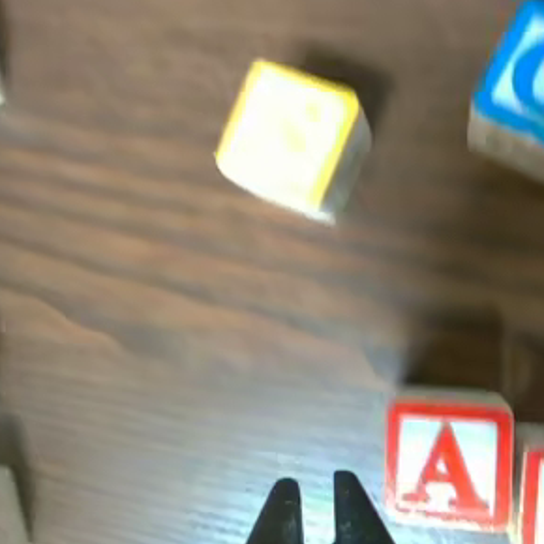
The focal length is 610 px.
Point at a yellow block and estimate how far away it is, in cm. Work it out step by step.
Position in the image: (291, 137)
Endpoints: (228, 111), (360, 165)
Size in pixels = sqrt((360 - 228)^2 + (165 - 111)^2) = 143 px
True size ≈ 3.9 cm
Depth = focal length * true size / size in pixels = 610 * 3.9 / 143 = 16.6 cm
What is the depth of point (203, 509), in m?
0.190
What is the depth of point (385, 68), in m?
0.181
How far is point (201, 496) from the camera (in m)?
0.190
